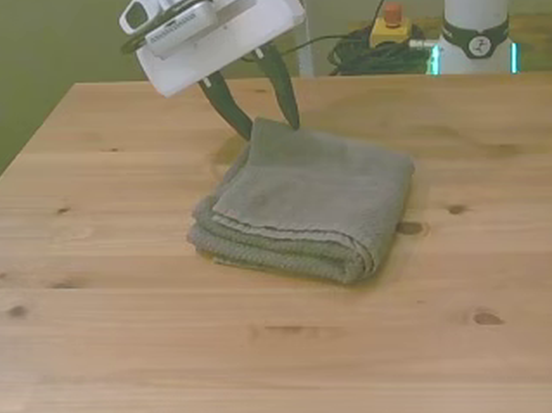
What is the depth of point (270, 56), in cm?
74.4
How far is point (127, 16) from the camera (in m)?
0.748
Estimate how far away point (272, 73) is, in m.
0.750
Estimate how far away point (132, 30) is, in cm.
75.3
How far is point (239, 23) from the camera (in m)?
0.732
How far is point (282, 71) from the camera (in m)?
0.762
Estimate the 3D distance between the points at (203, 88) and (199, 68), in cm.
2.8
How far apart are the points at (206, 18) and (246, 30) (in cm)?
4.9
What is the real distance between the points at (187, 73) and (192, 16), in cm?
6.8
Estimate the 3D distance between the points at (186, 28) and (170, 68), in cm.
5.2
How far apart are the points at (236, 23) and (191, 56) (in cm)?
7.0
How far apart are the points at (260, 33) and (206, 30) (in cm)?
6.3
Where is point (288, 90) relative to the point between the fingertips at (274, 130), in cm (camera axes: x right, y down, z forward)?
1.9, -4.5, -2.4
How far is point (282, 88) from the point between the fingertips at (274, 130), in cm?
5.9
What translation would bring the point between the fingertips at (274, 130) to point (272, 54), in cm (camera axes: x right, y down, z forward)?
0.4, -8.4, -3.9
